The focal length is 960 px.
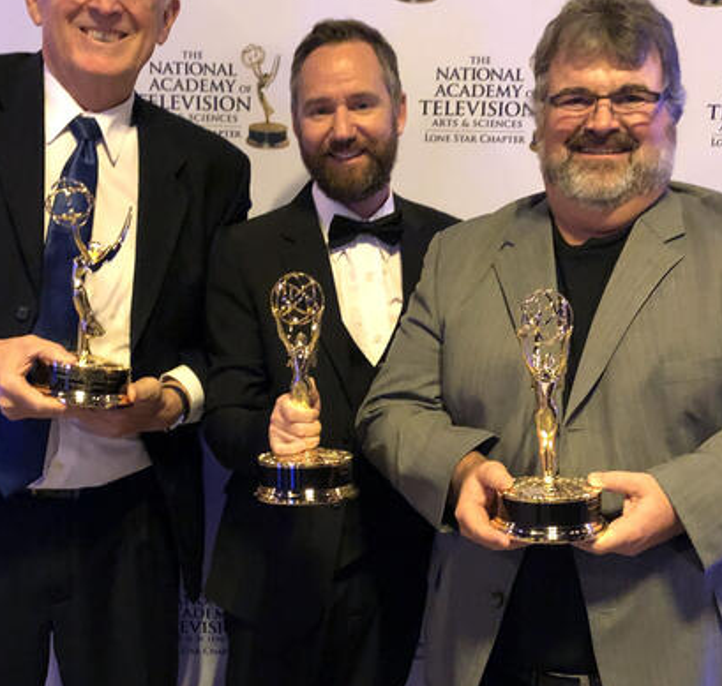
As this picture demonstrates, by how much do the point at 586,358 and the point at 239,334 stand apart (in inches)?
31.2

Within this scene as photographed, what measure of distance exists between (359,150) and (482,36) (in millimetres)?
752

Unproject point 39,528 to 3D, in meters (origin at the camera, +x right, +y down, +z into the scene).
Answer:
(-0.71, 0.41, 2.12)

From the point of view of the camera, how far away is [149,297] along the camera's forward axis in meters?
2.11

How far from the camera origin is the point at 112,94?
213 centimetres

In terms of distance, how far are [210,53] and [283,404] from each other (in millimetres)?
1373

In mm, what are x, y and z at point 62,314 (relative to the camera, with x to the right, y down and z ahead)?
(-629, -60, 2023)

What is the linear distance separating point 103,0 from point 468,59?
1.10 metres

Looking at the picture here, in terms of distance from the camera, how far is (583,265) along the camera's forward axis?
5.96ft

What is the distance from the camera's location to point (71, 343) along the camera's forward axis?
2025mm

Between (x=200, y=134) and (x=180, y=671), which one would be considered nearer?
(x=200, y=134)

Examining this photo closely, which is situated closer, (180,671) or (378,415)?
(378,415)

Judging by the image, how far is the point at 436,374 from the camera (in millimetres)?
1890

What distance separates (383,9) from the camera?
8.85 feet

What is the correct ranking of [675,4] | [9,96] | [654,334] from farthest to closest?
[675,4], [9,96], [654,334]

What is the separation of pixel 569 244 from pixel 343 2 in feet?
4.02

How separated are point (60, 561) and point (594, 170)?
140 cm

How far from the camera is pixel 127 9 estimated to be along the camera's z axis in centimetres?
206

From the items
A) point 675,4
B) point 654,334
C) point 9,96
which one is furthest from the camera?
point 675,4

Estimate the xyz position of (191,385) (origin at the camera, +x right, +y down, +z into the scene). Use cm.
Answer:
(-37, 9, 212)

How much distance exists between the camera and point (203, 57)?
2.72 m

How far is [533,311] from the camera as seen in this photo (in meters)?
1.71
